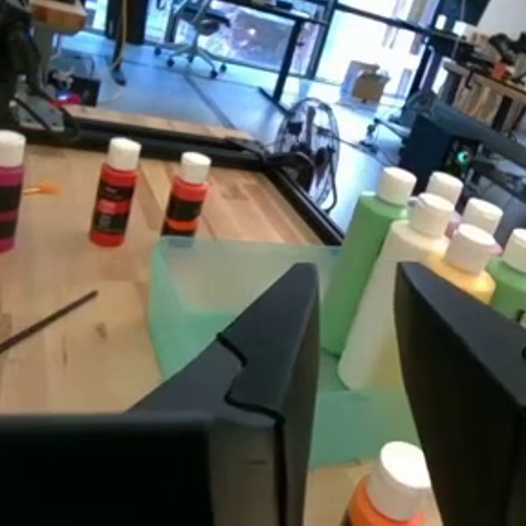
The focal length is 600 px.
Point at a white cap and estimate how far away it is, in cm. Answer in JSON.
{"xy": [398, 481], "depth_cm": 25.9}
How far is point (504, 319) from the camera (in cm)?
8.0
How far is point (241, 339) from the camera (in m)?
0.07
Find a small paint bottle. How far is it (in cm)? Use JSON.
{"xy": [118, 175], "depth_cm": 53.3}
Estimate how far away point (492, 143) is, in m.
3.47
